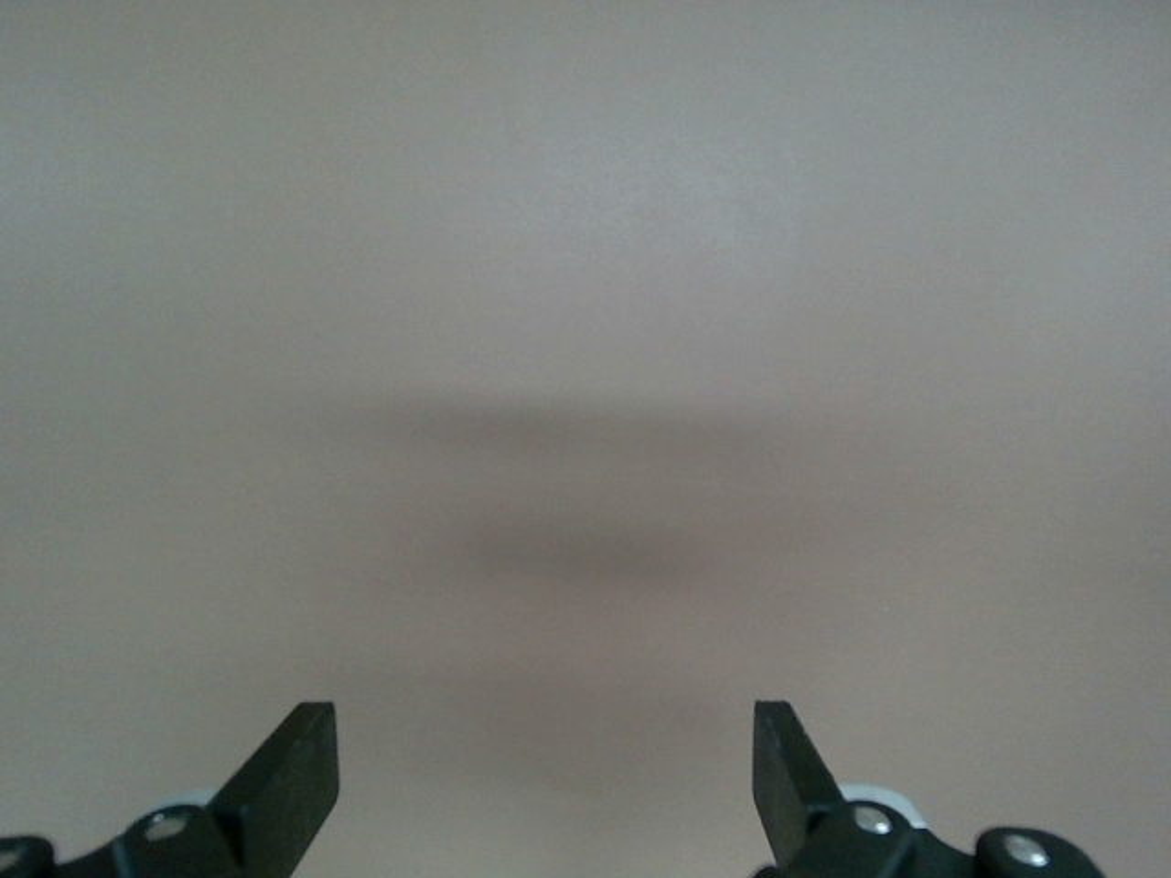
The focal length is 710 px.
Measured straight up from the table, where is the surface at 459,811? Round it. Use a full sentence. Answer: Relative to the table, the height of the surface at 459,811 is 0.00 m.
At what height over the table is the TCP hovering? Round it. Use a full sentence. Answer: To bring its tips level with the table, the hand must descend 0.34 m.
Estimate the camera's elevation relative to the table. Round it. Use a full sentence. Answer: The camera is 0.48 m above the table.
